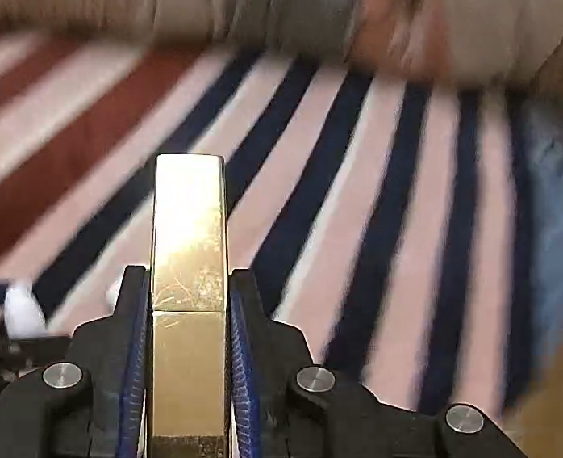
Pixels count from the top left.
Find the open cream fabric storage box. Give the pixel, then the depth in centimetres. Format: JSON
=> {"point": null, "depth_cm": null}
